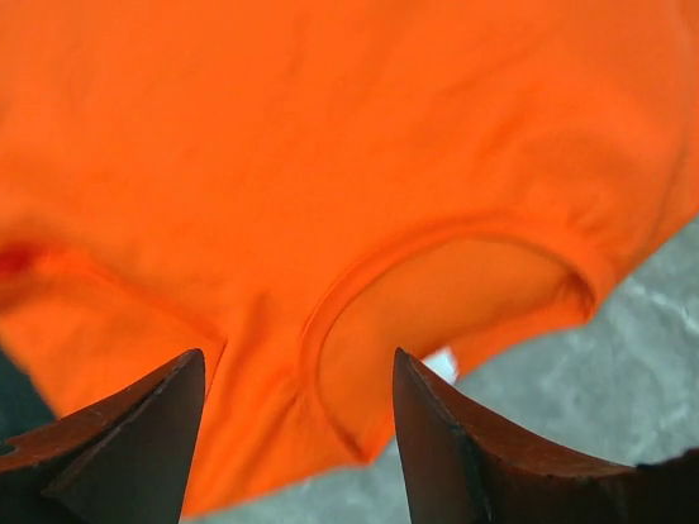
Input: how far do the fingers have to go forward to get to the orange cloth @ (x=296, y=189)
Tell me briefly.
Output: 133 millimetres.
